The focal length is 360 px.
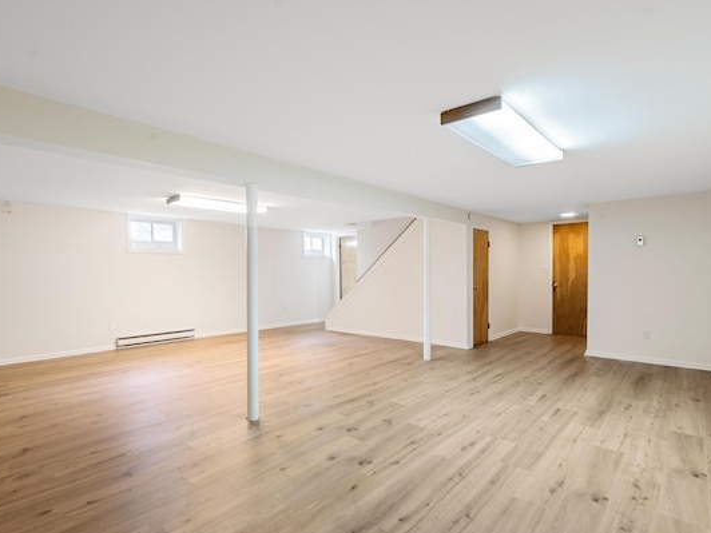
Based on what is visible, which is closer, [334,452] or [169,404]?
[334,452]

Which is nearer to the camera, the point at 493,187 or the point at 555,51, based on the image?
the point at 555,51

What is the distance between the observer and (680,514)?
2063mm

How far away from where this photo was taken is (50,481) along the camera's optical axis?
2.29m

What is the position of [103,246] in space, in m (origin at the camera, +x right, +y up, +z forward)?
(-4.33, 0.35, 6.05)

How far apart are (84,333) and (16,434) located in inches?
133

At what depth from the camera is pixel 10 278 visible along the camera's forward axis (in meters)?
5.14

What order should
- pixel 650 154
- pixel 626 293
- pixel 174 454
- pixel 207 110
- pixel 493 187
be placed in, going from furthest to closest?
1. pixel 626 293
2. pixel 493 187
3. pixel 650 154
4. pixel 174 454
5. pixel 207 110

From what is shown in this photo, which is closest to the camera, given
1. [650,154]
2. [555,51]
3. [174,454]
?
[555,51]

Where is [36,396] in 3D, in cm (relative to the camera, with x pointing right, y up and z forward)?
(-349, -141, 383)

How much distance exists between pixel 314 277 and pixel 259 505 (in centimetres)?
755

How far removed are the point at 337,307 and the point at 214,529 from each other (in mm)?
6195

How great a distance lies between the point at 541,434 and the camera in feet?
9.93

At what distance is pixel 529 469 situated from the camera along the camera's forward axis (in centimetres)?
250

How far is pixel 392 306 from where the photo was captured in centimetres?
724

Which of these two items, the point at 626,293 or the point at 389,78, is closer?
the point at 389,78

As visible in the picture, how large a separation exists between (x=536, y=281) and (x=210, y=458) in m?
7.37

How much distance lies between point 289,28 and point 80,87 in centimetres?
130

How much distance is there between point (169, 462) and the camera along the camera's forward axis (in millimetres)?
2537

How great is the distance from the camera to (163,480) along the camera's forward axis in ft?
7.63

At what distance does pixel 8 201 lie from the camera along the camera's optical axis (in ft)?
16.7

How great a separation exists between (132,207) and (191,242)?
150 centimetres

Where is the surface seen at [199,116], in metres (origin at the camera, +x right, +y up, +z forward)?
(-1.03, 0.99, 2.34)
